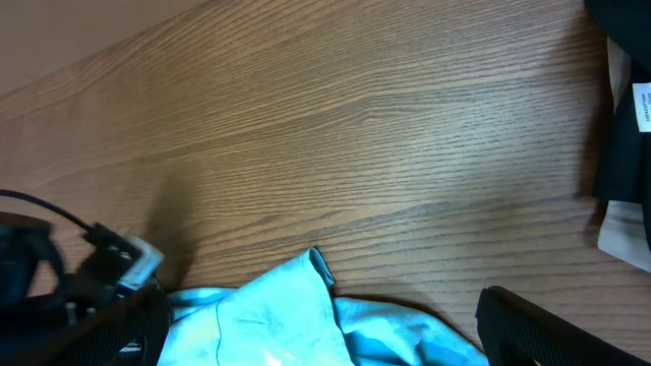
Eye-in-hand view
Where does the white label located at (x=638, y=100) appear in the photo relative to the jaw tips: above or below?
In the photo, the white label located at (x=638, y=100) is above the jaw tips.
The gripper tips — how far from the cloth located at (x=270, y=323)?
That's about 26.7 cm.
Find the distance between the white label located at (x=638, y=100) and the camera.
16.3 cm or so.
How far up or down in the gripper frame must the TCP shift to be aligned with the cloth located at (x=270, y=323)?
The gripper's vertical error to the cloth located at (x=270, y=323), expressed in its own frame, is 19.8 cm down.
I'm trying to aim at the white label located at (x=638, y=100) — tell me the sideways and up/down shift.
Jog 15.6 cm to the right and 4.0 cm up.
